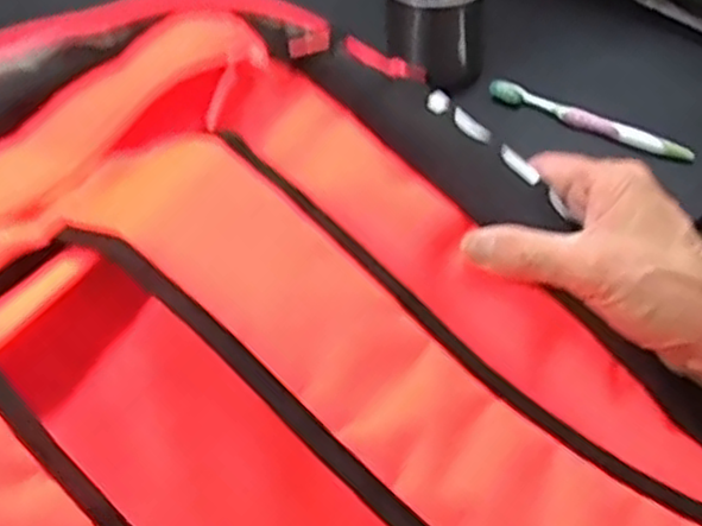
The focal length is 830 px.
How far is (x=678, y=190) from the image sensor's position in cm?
83.9

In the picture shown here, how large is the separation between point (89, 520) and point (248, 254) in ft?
0.413

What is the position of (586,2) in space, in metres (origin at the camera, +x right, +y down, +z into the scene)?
(0.254, -0.281, 0.883)

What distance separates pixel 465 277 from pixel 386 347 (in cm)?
5.9

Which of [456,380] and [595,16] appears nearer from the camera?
[456,380]

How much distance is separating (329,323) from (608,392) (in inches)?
5.00

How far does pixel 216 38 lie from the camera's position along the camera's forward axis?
1.376 ft

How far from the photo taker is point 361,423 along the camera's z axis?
1.127 feet

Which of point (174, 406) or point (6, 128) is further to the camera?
point (6, 128)

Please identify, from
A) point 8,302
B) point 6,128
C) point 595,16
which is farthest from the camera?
point 595,16

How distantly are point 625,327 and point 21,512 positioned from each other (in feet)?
0.804

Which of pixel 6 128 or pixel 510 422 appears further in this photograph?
pixel 6 128

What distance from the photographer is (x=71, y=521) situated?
0.961ft

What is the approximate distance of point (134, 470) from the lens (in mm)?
350

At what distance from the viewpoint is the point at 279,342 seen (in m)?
0.354

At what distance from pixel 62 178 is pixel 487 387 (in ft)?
0.710

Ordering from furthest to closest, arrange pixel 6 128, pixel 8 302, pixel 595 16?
pixel 595 16
pixel 6 128
pixel 8 302

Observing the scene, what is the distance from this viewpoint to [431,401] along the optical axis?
1.140ft

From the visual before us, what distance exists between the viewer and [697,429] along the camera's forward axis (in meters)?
0.362

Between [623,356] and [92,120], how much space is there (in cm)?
27.2

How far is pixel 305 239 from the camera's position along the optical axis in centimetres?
36.4

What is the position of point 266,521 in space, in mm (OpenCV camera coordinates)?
(-36, 110, 360)

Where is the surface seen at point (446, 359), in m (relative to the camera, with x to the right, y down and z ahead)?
(0.040, 0.040, 0.351)
